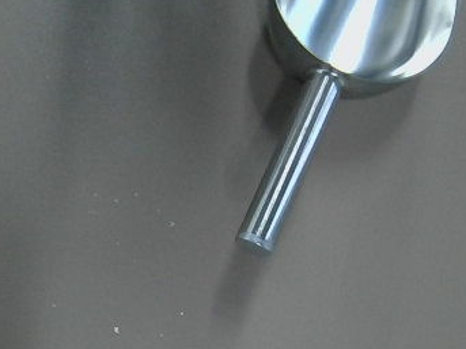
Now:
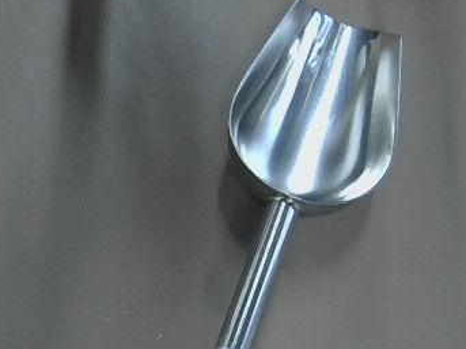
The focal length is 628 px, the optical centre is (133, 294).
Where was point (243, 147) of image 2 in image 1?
[285, 8]
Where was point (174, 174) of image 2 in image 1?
[201, 41]
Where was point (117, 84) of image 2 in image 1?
out of view
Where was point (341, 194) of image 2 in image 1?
[391, 75]
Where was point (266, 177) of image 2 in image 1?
[309, 45]
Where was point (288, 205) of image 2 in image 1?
[331, 80]
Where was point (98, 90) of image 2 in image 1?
out of view
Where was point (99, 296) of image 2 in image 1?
[109, 175]
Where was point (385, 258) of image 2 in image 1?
[424, 155]
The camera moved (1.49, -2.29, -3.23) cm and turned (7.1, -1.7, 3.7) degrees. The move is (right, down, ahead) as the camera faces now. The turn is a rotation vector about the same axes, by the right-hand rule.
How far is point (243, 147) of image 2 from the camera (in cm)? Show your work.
In image 1: (285, 8)
Lens distortion: small
Corrected for the turn = (285, 8) rotated by (-7.1, 1.7, -3.7) degrees = (282, 86)
Disparity in y = 86 - 147 = -61 px
Pixels from centre = 86 - 294 = -208 px
Depth = (focal length * move down - pixels from centre * move ahead) / disparity = (628 * (-2.29) - (-208) * (-3.23)) / (-61) = (-1438.12 - 671.84) / (-61) = -2109.96 / (-61) = 34.6 cm
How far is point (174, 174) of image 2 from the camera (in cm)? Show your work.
In image 1: (201, 41)
Lens distortion: small
Corrected for the turn = (201, 41) rotated by (-7.1, 1.7, -3.7) degrees = (203, 123)
Disparity in y = 123 - 174 = -51 px
Pixels from centre = 123 - 294 = -171 px
Depth = (focal length * move down - pixels from centre * move ahead) / disparity = (628 * (-2.29) - (-171) * (-3.23)) / (-51) = (-1438.12 - 552.33) / (-51) = -1990.45 / (-51) = 39.0 cm
